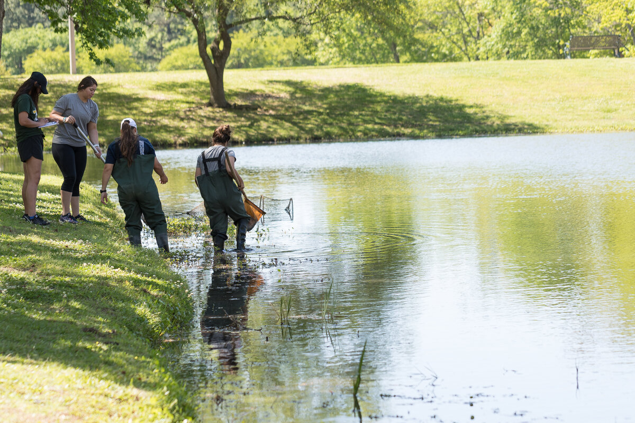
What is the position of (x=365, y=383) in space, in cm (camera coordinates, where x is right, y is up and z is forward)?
(33, -117, 1002)

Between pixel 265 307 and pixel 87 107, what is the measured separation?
6642 millimetres

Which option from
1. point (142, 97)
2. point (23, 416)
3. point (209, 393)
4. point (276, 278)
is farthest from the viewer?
point (142, 97)

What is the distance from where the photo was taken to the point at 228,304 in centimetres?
1412

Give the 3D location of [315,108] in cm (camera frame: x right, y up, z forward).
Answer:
(-9, 501, 7156)

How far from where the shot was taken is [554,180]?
106 ft

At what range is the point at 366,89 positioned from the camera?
79.5 meters

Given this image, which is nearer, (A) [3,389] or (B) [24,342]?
(A) [3,389]

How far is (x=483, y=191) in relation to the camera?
29.3 meters

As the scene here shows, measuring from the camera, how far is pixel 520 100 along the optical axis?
7462 cm

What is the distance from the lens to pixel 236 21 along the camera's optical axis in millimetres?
65062

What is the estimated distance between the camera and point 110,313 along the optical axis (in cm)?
1171

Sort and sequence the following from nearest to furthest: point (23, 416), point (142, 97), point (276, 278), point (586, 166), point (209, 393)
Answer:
point (23, 416) → point (209, 393) → point (276, 278) → point (586, 166) → point (142, 97)

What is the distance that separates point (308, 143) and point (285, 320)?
4756 centimetres

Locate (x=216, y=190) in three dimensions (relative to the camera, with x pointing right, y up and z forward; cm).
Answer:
(-129, 27, 1880)

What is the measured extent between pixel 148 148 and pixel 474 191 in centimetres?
1288

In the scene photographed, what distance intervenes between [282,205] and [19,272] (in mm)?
13047

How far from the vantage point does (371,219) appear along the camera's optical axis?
23750 mm

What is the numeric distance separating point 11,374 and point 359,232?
12995 millimetres

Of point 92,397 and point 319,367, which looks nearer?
point 92,397

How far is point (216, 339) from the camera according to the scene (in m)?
12.0

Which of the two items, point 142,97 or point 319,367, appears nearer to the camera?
point 319,367

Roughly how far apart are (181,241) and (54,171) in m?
21.0
